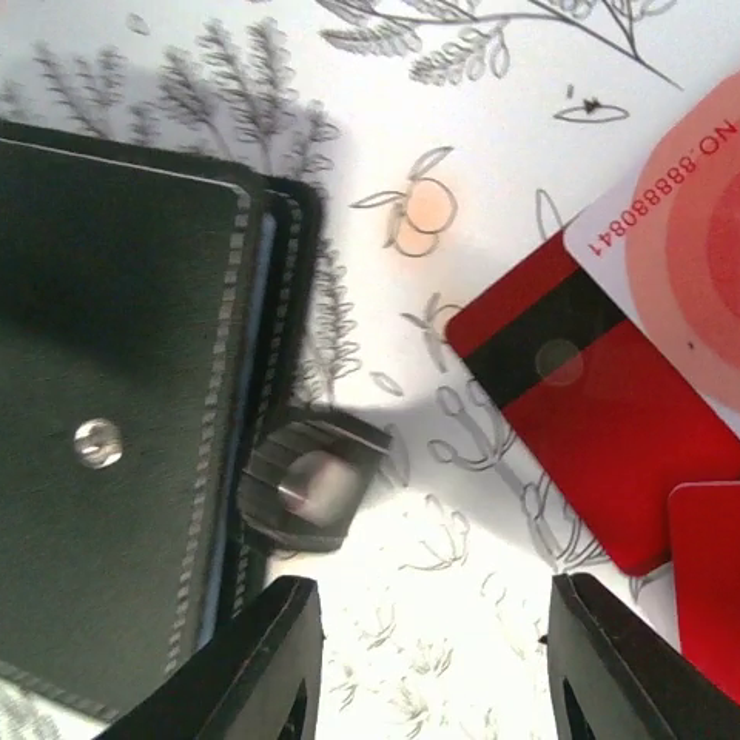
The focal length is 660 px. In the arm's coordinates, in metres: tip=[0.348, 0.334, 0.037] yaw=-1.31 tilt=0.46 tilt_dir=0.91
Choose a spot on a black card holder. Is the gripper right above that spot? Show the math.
Black card holder: pixel (125, 270)
Where the gripper would land: (483, 555)
Gap right in the picture ≈ -0.056 m
Gap up in the picture ≈ 0.051 m
Picture right, in the arm's axes = (cos(yaw), sin(yaw)) = (cos(-1.31), sin(-1.31)) = (0.258, -0.966)
Picture up, in the arm's axes = (-sin(yaw), cos(yaw)) = (0.966, 0.258)
Move = gap right · picture right + gap up · picture up = -0.056 · (0.258, -0.966) + 0.051 · (0.966, 0.258) = (0.035, 0.067) m
Target = tip + move = (0.348, 0.334) + (0.035, 0.067) = (0.383, 0.401) m
Distance to move = √(0.035² + 0.067²) = 0.076 m
Lined up (within 0.02 m)? 0.076 ≥ 0.02, so no
